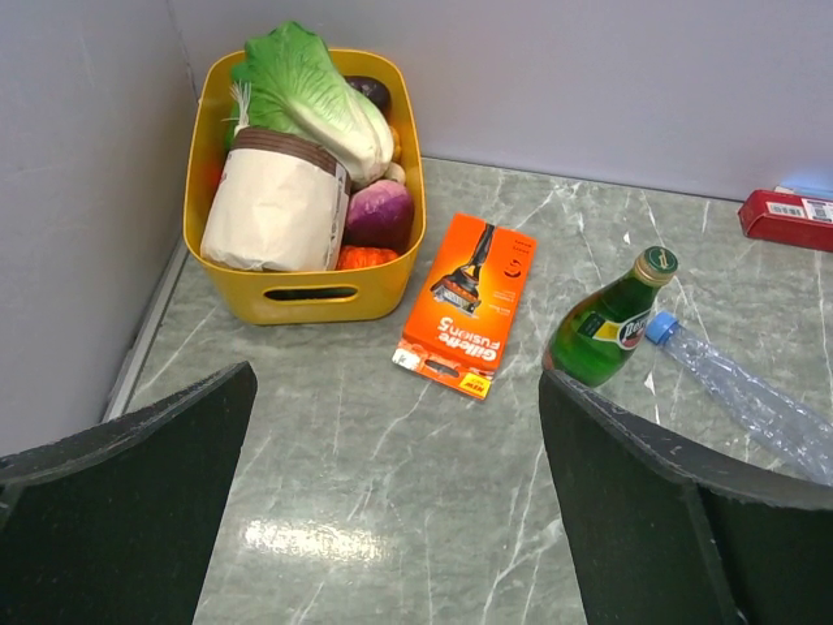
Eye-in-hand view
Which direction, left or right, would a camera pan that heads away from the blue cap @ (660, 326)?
left

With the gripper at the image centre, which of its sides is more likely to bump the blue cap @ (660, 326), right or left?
right

